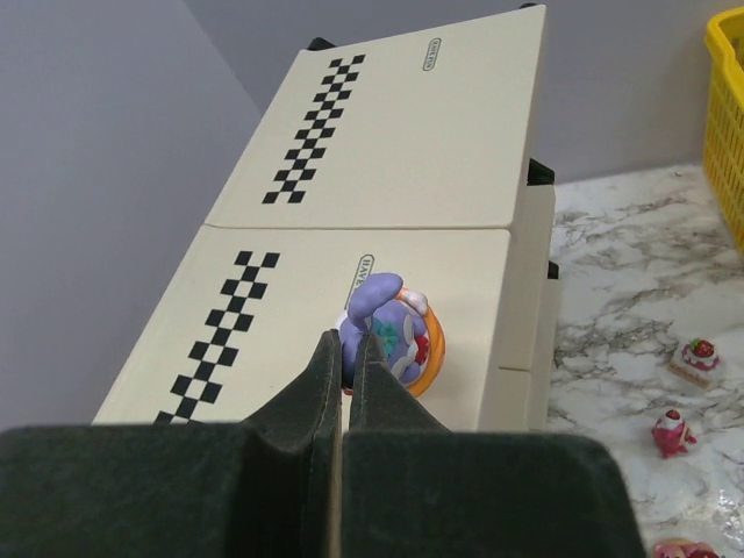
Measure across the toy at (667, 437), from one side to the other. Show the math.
Physical span ~ 4.2 cm
Edge pixels: (656, 445), (686, 426)
Span in the image = sqrt((686 - 656)**2 + (445 - 426)**2) = 36 px
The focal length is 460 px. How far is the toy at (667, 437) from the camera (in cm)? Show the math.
Distance from the camera = focal length * physical span / span in the image = 460 * 4.2 / 36 = 53.7 cm
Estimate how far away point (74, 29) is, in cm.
44.1
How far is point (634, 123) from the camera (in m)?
0.704
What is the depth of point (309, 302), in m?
0.291
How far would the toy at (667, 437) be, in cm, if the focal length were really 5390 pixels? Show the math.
Distance from the camera = focal length * physical span / span in the image = 5390 * 4.2 / 36 = 628.8 cm
